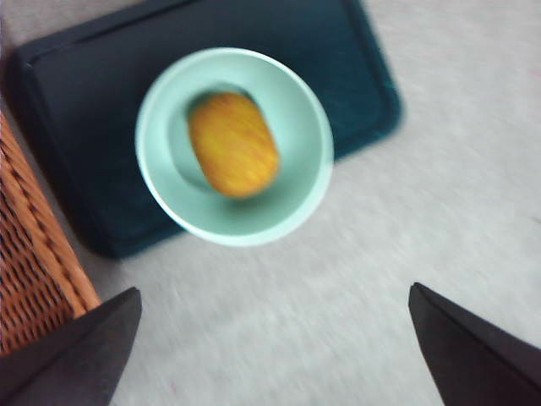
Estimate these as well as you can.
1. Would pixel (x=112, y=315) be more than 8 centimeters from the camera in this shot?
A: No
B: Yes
B
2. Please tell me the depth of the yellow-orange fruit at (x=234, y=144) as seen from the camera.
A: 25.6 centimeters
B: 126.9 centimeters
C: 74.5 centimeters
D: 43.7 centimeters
A
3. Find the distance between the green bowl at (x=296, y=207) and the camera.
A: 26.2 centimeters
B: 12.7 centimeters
A
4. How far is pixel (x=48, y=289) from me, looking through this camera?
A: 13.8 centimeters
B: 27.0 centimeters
B
